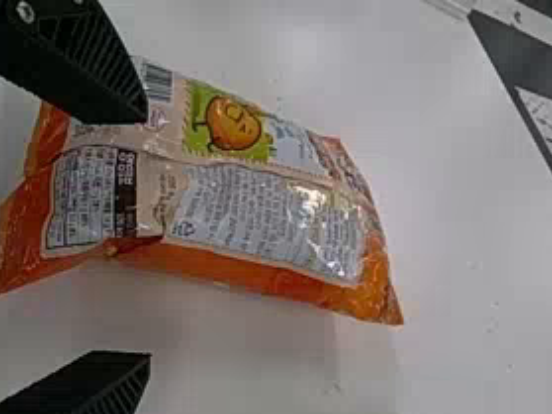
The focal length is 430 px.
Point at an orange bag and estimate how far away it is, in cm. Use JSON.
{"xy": [206, 193], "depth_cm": 22.4}
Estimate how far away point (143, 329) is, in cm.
23.6
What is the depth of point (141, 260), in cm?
21.7
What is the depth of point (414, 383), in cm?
29.5
